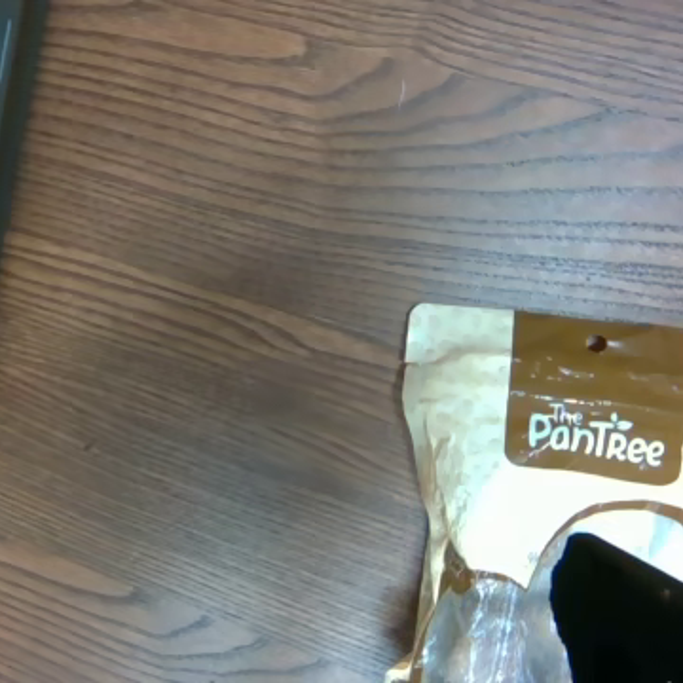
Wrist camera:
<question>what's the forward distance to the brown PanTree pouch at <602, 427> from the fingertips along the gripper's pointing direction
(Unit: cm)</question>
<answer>Around 13.6 cm forward.</answer>
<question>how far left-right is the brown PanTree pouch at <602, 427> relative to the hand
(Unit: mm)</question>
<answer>139 mm right, approximately.</answer>
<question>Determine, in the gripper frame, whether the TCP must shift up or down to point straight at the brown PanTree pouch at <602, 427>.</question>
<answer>The gripper should go down.</answer>
